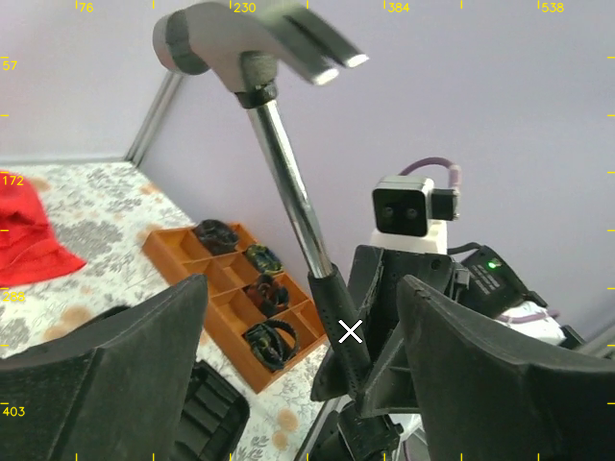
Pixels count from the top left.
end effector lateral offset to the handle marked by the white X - Right 2 cm.
